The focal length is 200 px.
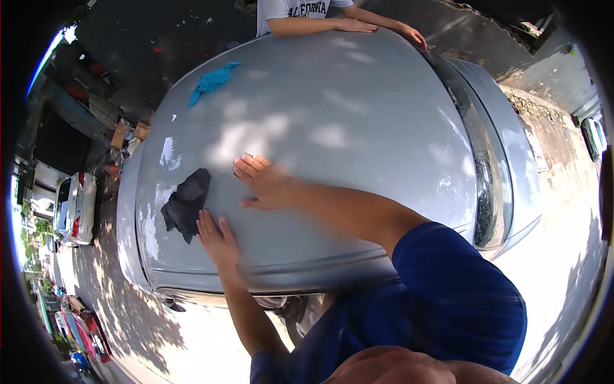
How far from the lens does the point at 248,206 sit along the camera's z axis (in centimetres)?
45.4

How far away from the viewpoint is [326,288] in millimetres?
474

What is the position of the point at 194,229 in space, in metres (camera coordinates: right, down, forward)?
(-0.350, 0.101, 0.497)

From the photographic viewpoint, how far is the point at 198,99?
599mm

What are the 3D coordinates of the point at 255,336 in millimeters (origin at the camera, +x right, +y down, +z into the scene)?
(-135, 325, 356)

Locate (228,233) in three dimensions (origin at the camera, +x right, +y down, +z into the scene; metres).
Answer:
(-0.214, 0.095, 0.454)

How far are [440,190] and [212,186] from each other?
627 millimetres

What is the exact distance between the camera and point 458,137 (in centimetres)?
44.7

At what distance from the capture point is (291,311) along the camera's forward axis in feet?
3.074

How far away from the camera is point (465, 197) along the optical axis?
1.433ft

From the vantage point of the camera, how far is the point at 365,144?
0.462 metres

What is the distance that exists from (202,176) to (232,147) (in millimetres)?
129

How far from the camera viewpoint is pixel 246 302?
15.78 inches

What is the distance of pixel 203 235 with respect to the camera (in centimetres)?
47.0
